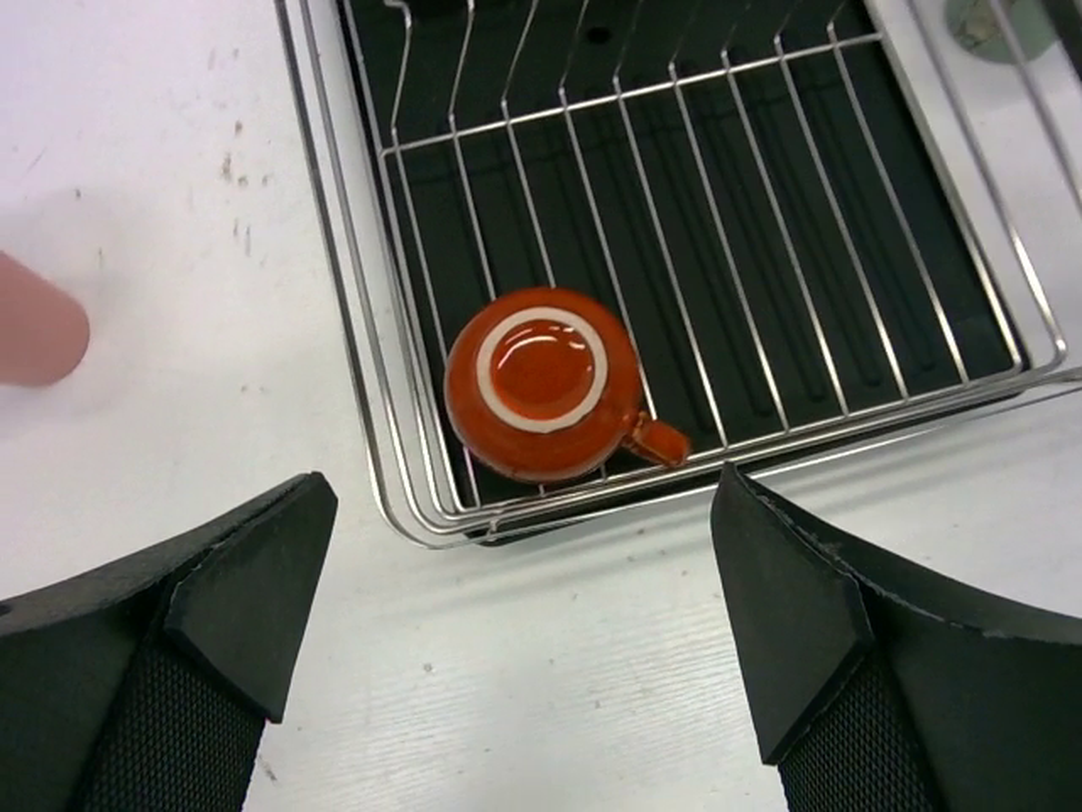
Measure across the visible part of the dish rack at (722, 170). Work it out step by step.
Physical size ≈ 38.7 cm
Edge pixels: (356, 282), (996, 186)
Apparent size = √((996 - 356)² + (282 - 186)²) = 647 px
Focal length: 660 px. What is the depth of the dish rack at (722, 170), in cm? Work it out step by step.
Depth = focal length × physical size / apparent size = 660 × 38.7 / 647 = 39.5 cm
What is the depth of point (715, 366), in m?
0.34
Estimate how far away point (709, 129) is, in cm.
37.8
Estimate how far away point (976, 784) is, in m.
0.06
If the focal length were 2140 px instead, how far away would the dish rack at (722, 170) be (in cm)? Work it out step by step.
Depth = focal length × physical size / apparent size = 2140 × 38.7 / 647 = 128.0 cm
